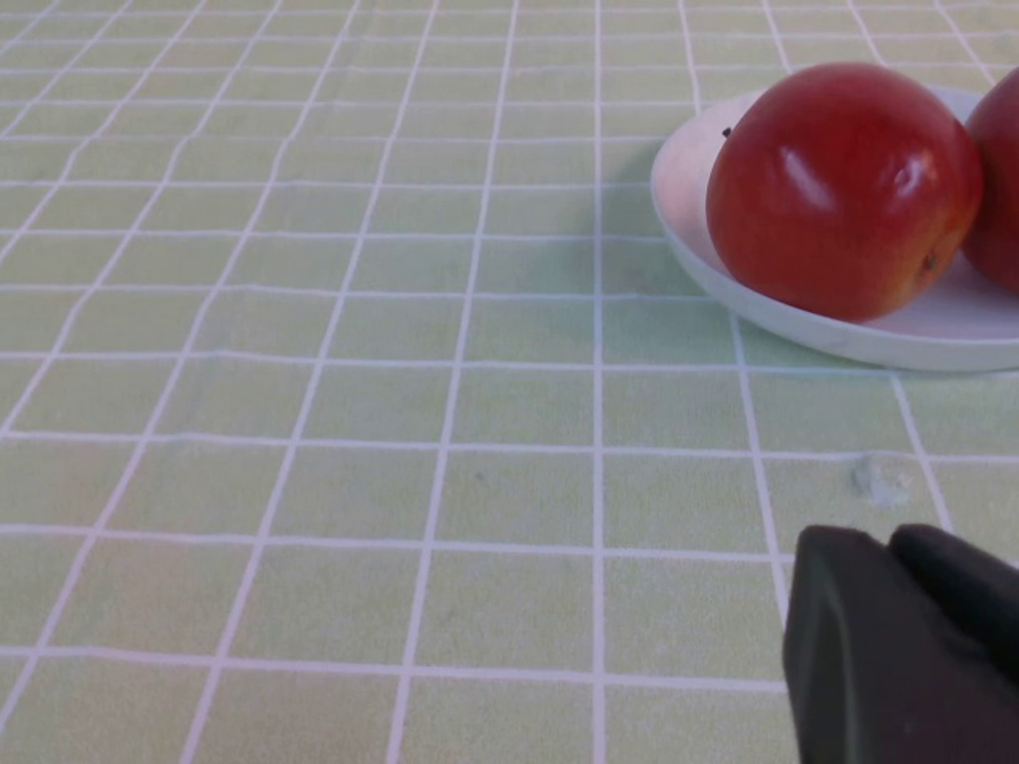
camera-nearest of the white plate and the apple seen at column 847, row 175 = the apple
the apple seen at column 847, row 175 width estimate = 80 mm
